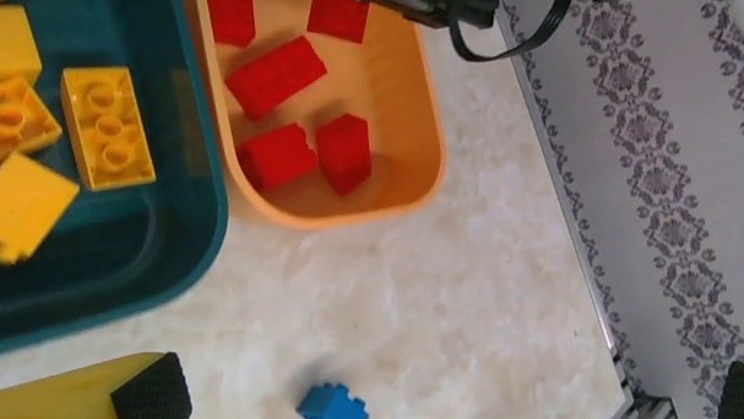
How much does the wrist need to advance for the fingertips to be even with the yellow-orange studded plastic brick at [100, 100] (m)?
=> About 0.222 m along the axis.
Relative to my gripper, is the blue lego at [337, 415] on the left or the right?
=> I'd say left.
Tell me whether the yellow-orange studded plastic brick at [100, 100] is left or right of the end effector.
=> left
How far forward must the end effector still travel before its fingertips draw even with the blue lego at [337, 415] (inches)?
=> About 7.0 in.
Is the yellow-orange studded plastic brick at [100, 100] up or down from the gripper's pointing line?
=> Move the gripper down.
